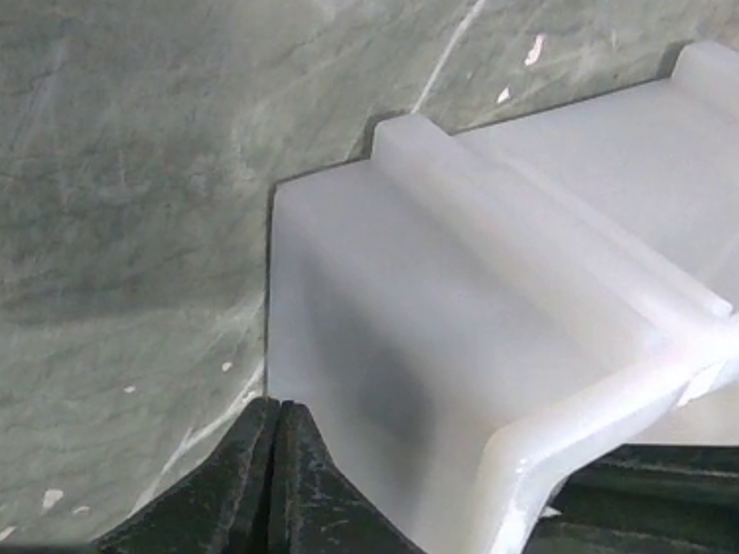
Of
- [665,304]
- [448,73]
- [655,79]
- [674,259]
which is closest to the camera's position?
[665,304]

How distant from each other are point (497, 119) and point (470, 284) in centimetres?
6.0

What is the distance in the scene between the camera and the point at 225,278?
157mm

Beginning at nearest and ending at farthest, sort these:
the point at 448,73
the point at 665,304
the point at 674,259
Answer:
1. the point at 665,304
2. the point at 674,259
3. the point at 448,73

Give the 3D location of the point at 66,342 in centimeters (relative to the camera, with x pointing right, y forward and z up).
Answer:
(-5.8, 14.3, -1.2)

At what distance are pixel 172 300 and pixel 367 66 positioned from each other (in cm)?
5.9

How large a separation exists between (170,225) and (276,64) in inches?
1.37

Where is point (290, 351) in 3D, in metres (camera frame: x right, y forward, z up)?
(-0.017, 0.166, -0.016)

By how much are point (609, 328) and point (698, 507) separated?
6.8 cm

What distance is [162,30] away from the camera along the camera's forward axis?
119 mm

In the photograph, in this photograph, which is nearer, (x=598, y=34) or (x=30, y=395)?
(x=30, y=395)

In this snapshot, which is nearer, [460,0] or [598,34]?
[460,0]

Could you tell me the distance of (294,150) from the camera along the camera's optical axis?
148 millimetres

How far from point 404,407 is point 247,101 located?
59 mm

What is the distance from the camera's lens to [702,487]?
15.5 centimetres

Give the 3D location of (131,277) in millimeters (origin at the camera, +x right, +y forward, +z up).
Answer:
(-45, 143, 0)

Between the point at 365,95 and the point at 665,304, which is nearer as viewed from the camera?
the point at 665,304

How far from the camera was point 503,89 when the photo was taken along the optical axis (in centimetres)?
17.3

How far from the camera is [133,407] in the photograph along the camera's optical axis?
16.4 cm

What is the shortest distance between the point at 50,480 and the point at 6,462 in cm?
1.3

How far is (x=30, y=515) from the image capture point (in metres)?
0.165

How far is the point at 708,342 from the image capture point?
0.113m

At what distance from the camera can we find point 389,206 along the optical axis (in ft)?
0.484
